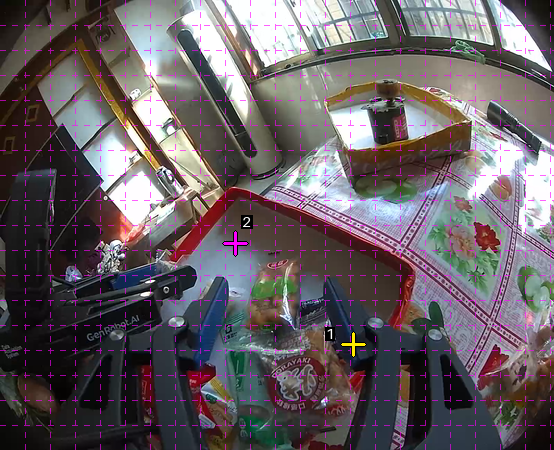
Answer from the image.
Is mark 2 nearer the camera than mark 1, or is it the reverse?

That's mark 1.

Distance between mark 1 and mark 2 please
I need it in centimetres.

Best guess: 16.6 cm.

